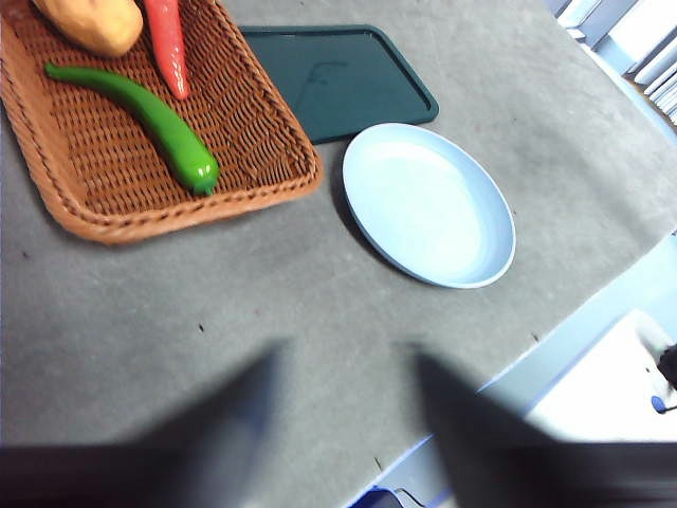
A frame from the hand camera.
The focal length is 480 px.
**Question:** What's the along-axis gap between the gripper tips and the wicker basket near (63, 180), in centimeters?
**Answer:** about 17.8 cm

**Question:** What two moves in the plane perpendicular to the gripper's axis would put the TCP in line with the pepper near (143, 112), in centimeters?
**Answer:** left by 15.7 cm; up by 4.4 cm

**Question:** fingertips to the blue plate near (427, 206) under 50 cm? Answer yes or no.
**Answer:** yes

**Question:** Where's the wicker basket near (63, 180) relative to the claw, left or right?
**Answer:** left

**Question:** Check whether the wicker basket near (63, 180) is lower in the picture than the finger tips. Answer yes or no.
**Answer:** no

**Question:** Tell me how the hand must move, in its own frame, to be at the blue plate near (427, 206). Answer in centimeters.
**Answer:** right by 8.5 cm; down by 5.7 cm; forward by 37.3 cm

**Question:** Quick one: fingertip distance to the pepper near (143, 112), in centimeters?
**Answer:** about 31.8 cm

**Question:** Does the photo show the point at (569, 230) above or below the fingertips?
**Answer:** above

